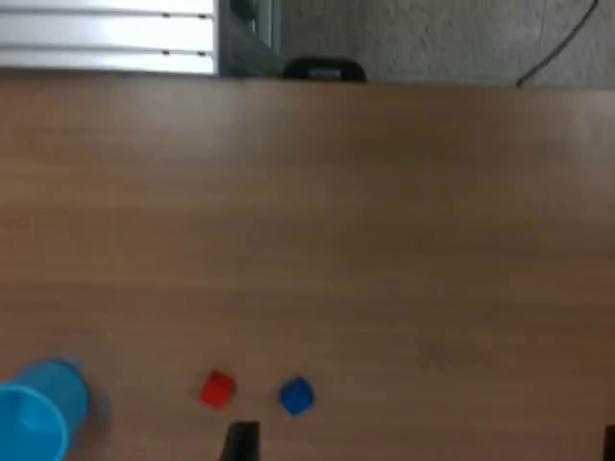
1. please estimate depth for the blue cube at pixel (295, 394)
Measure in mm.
About 588 mm.
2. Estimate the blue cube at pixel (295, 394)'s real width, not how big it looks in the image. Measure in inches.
About 1.3 in, judging by the image.
